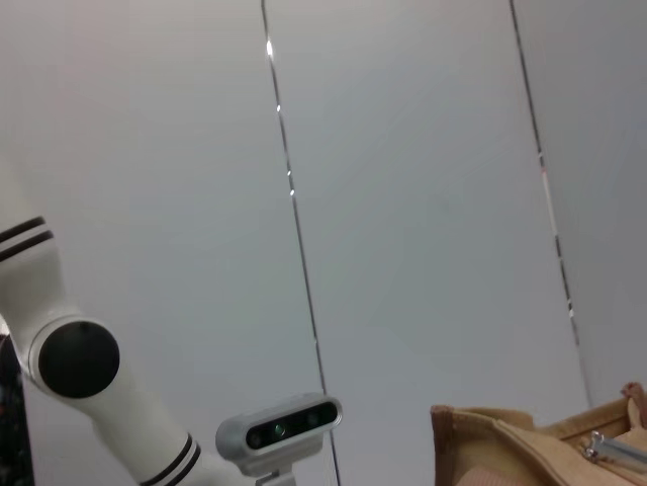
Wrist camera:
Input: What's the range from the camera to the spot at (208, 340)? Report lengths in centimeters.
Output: 86.9 centimeters
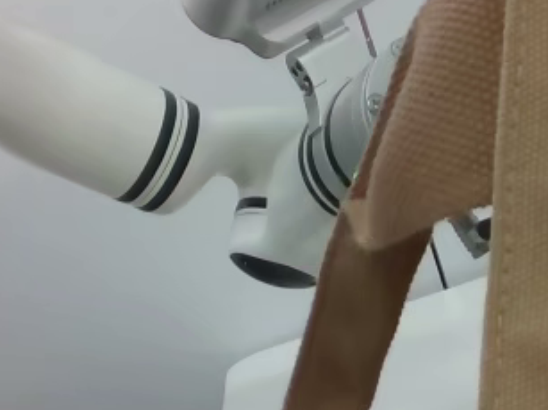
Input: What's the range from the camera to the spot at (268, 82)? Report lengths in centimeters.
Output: 84.7 centimeters
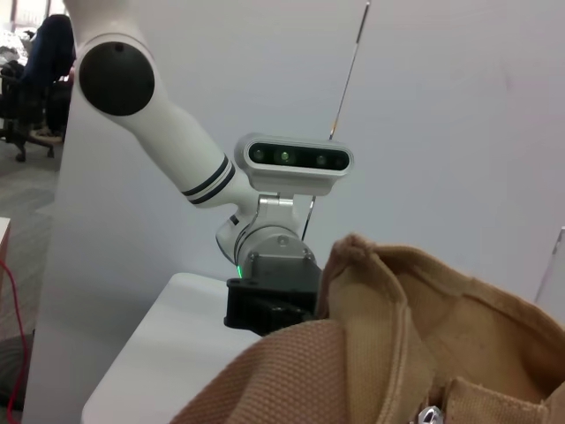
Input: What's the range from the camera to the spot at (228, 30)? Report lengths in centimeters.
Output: 79.2 centimeters
